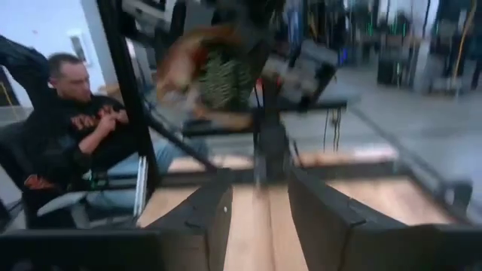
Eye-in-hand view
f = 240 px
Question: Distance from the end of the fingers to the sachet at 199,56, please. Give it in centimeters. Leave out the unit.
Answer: 9.4

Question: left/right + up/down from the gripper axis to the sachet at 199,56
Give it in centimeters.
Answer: 3.6 to the left, 4.9 up

